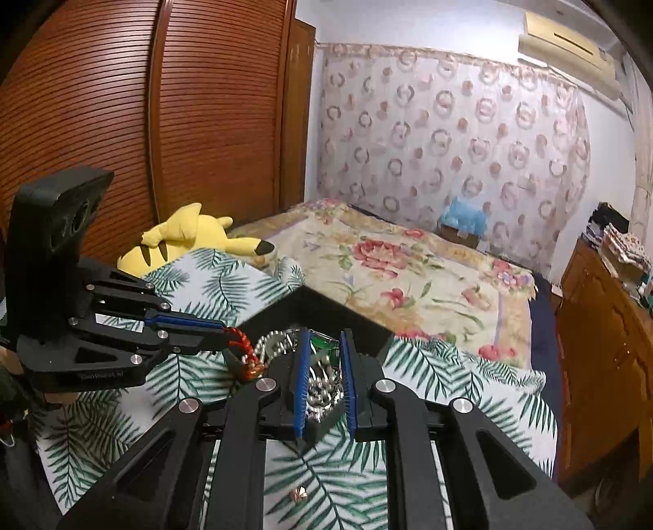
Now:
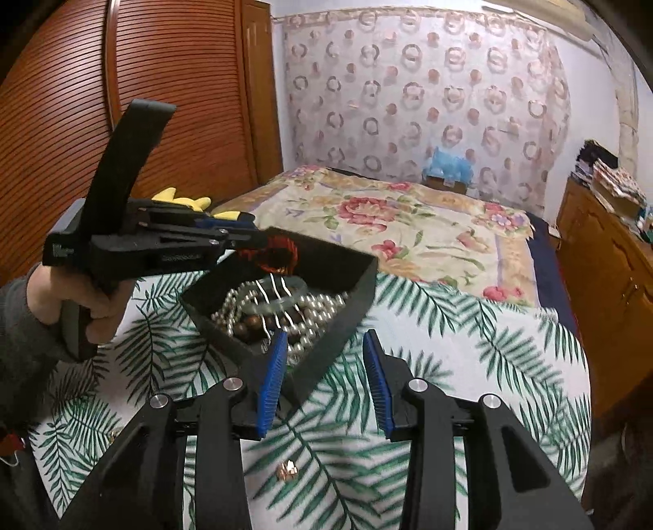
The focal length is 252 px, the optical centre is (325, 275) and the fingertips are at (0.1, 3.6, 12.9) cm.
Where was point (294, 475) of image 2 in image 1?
[304, 498]
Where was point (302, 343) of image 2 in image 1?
[322, 395]
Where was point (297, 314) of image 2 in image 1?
[319, 370]
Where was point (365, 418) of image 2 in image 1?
[365, 460]
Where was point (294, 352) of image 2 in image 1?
[315, 402]
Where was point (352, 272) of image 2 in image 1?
[369, 341]
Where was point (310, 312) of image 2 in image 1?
[331, 369]
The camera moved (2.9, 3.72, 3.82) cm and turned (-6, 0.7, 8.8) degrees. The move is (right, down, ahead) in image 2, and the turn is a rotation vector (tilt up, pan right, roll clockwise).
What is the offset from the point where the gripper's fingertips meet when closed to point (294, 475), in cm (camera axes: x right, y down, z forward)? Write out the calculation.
Same point in image 1: (304, 498)
Lens distortion: too large to triangulate
Depth by eye ~ 13.0 cm
Right of the camera ~ -2.1 cm
Down from the camera ~ 13.6 cm
Offset = (right, down, depth) - fingertips = (-2.1, 13.6, 13.0) - (0.1, 3.6, 12.9) = (-2.2, 10.0, 0.1) cm
Would closing now pinch that exact spot? no
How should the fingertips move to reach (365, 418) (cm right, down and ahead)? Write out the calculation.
Same point in image 1: (365, 460)
Lens distortion: too large to triangulate
Depth by eye ~ 16.1 cm
Right of the camera ~ 3.0 cm
Down from the camera ~ 10.5 cm
Offset = (right, down, depth) - fingertips = (3.0, 10.5, 16.1) - (0.1, 3.6, 12.9) = (2.9, 6.9, 3.2) cm
Would closing now pinch that exact spot? no
